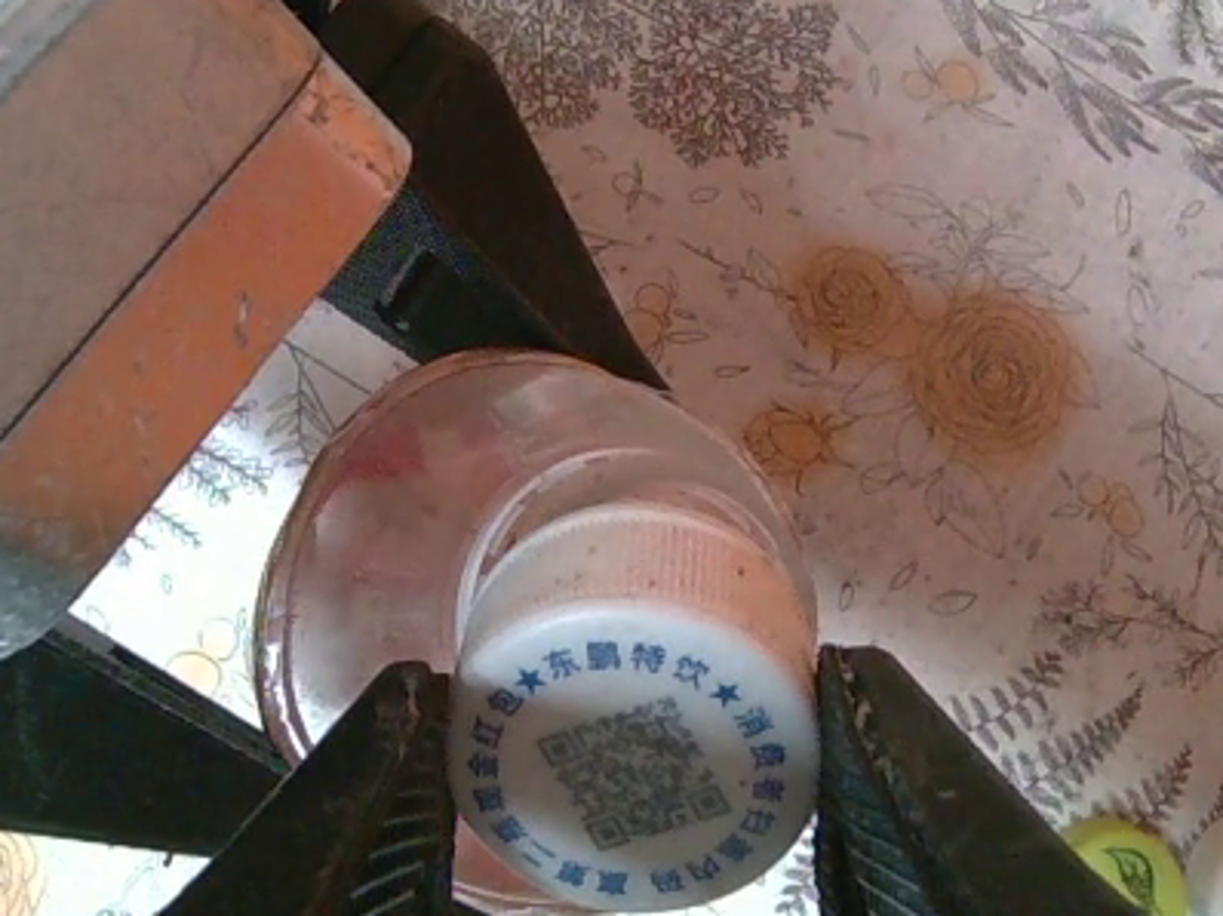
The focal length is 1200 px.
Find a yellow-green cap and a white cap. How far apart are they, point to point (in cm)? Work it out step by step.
Yellow-green cap: pixel (1138, 865), depth: about 26.8 cm
White cap: pixel (634, 696), depth: about 8.9 cm
Difference in the image plane: about 15.2 cm
Depth difference = 26.8 - 8.9 = 17.9 cm
Total distance = sqrt(difference in the image plane^2 + depth difference^2) = sqrt(15.2^2 + 17.9^2) = 23.5 cm
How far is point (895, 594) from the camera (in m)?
0.286
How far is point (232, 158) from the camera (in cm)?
7.0
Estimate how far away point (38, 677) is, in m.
0.113
